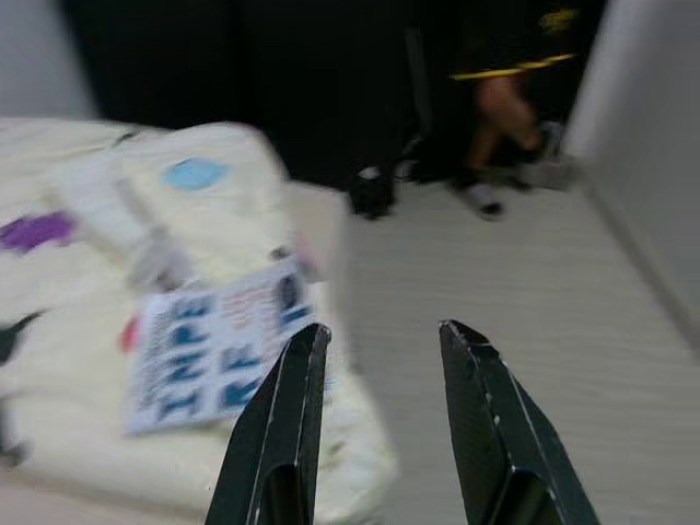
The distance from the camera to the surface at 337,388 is 47.3 cm.
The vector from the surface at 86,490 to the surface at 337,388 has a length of 27.8 cm.
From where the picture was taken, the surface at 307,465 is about 7.4 cm away.
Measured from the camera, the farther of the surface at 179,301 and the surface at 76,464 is the surface at 179,301.
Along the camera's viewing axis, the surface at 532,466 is 6.8 cm out.
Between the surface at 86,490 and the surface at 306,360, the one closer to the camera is the surface at 306,360.
